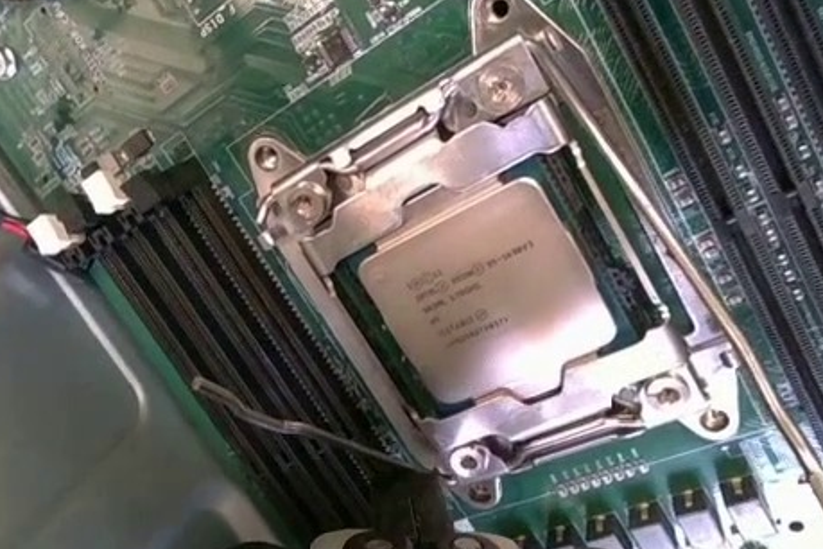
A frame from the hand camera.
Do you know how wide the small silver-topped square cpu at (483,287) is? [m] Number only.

0.043

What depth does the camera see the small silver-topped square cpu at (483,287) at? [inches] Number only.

5.7

